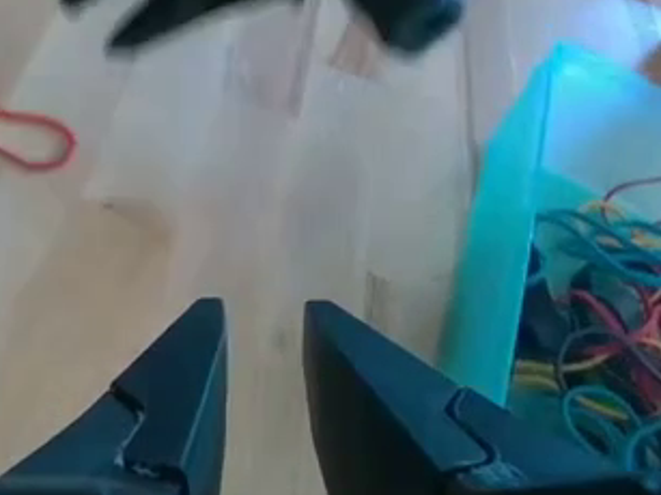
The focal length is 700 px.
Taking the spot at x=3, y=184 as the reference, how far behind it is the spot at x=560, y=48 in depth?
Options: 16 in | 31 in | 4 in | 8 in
4 in
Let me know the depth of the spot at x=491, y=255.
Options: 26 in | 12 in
12 in
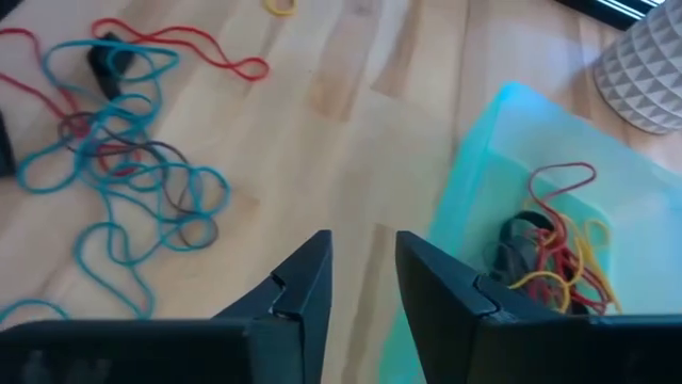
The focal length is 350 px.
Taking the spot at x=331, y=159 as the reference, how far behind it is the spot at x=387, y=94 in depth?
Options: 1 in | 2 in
2 in
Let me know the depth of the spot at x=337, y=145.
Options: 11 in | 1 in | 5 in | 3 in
11 in
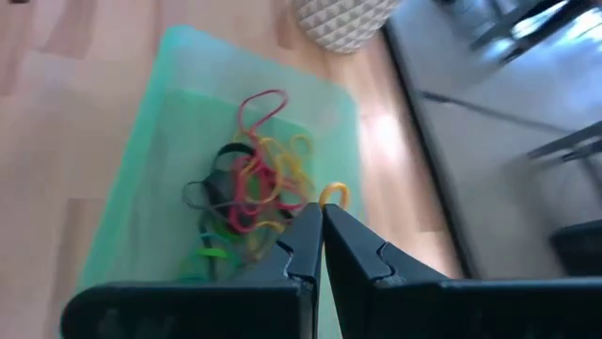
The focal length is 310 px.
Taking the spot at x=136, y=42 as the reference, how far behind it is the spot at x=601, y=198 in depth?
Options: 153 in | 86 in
86 in
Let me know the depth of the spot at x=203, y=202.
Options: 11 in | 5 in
11 in
